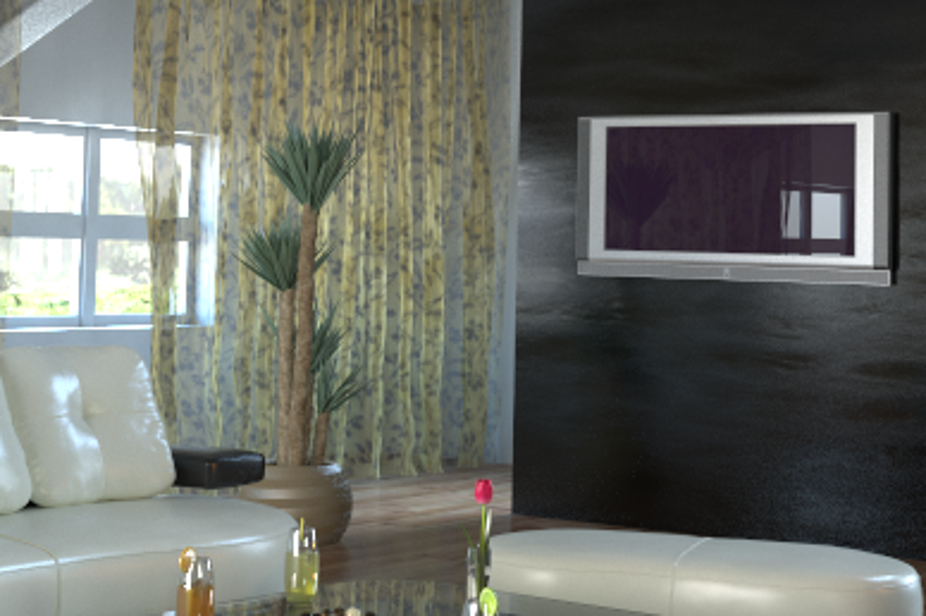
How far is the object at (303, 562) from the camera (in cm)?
463.9
